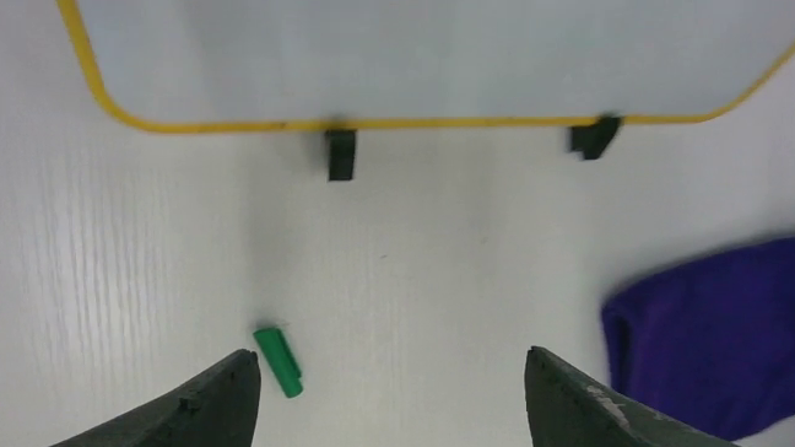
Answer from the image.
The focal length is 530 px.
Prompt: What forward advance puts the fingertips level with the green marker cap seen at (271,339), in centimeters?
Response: approx. 8.2 cm

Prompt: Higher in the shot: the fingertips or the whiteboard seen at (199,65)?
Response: the whiteboard seen at (199,65)

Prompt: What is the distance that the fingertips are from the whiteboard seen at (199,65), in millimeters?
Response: approx. 145 mm

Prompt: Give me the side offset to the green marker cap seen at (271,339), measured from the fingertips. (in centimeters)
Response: 6.5 cm left

